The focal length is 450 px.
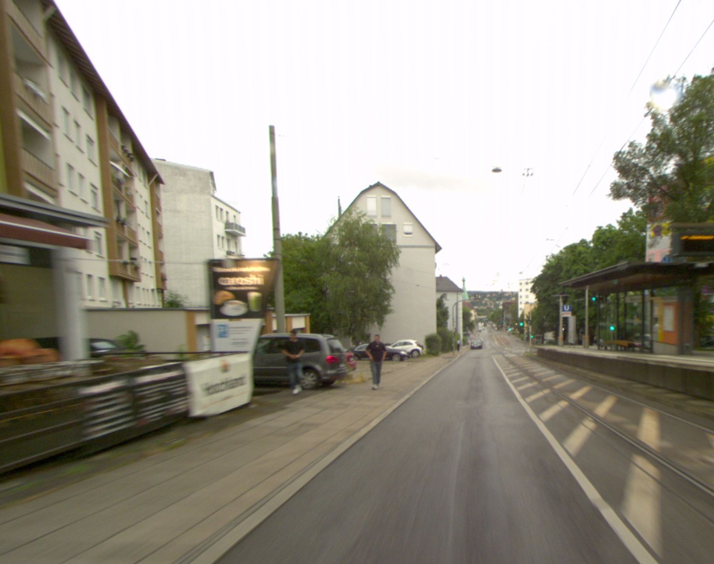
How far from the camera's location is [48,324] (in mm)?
10396

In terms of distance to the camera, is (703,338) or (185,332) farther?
(703,338)

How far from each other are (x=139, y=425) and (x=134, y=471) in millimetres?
811

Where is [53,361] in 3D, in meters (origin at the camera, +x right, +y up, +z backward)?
(-5.46, -1.60, -10.11)

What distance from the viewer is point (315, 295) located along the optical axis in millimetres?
41073

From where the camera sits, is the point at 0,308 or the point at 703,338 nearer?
the point at 0,308

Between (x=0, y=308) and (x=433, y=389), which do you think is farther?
(x=433, y=389)

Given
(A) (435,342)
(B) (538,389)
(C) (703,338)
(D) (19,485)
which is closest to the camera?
(D) (19,485)

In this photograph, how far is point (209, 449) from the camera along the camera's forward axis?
7.33 meters

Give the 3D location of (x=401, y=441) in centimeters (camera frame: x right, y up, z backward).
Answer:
(77, -270, -747)

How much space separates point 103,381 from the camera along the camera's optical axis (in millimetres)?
9477

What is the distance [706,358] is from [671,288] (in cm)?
2364

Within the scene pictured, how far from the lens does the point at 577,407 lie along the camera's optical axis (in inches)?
506

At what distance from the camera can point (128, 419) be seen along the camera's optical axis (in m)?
6.75

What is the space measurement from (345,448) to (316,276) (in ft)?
115

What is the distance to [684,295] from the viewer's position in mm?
11778

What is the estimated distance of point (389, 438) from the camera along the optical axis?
773 cm

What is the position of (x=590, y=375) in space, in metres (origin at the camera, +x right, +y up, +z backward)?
(9.04, -3.50, -15.65)

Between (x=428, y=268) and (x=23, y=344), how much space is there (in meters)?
38.8

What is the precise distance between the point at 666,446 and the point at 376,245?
33305 mm

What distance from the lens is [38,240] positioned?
873cm

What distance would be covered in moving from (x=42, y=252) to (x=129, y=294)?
33.3 metres

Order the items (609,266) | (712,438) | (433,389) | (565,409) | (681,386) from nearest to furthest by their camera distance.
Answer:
1. (712,438)
2. (681,386)
3. (565,409)
4. (433,389)
5. (609,266)
